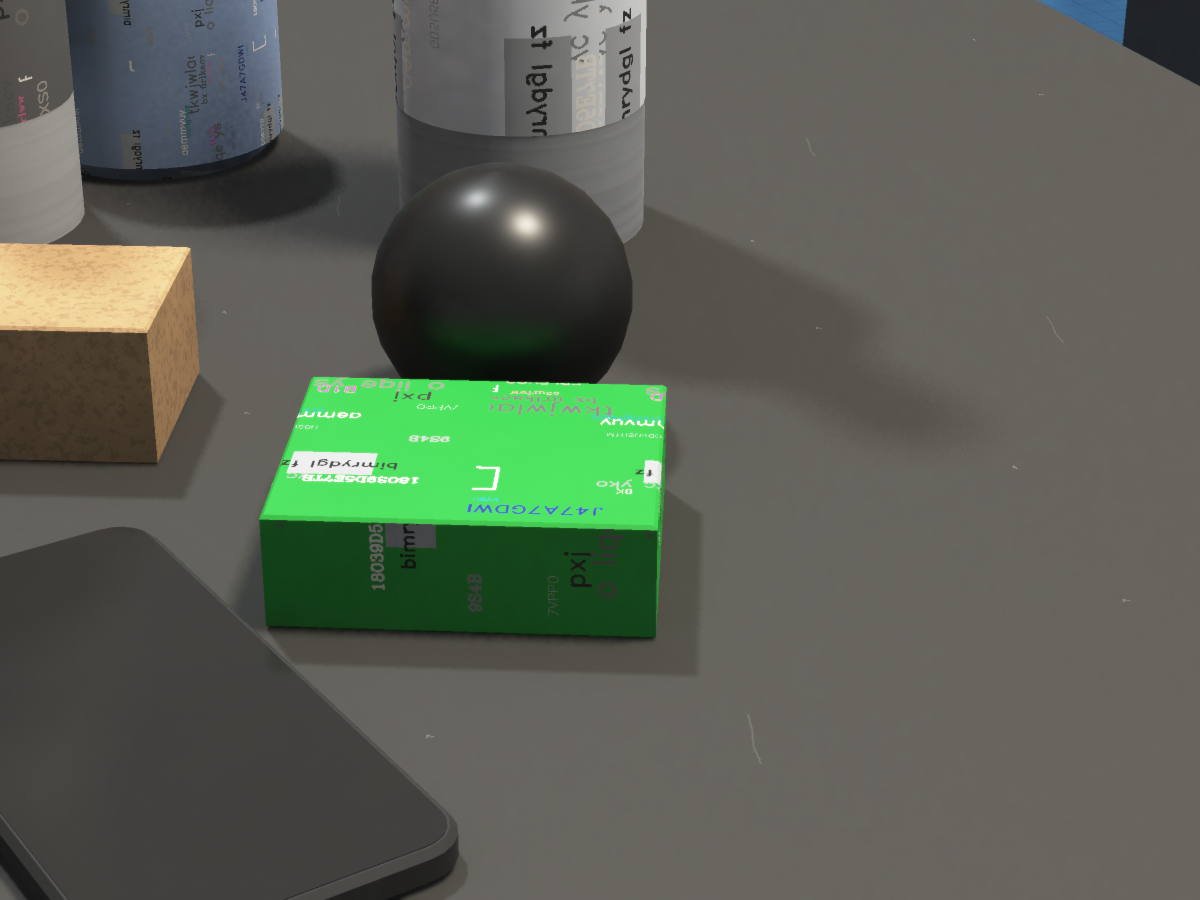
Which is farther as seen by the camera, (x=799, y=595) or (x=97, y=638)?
(x=799, y=595)

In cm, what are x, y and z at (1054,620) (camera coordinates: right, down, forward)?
(10.1, 3.8, 54.8)

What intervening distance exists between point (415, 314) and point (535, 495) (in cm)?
8.2

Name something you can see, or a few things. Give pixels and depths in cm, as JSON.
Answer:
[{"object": "ball", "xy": [502, 280], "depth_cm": 59.5}]

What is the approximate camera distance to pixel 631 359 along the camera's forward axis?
673 mm

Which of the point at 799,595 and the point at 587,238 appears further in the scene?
the point at 587,238

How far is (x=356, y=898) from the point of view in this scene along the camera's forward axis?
0.448 metres

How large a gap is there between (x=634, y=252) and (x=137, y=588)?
0.814ft

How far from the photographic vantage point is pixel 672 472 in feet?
2.008

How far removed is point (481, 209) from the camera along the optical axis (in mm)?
600

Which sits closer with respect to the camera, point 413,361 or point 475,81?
point 413,361

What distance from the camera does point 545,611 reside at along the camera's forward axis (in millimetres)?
537

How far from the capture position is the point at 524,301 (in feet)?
1.953

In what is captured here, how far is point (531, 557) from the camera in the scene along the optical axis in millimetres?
531

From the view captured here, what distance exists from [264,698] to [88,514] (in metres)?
0.110

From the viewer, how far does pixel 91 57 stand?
776mm

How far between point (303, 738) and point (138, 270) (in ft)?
0.613

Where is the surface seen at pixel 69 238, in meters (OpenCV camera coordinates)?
(-0.162, -0.065, 0.752)
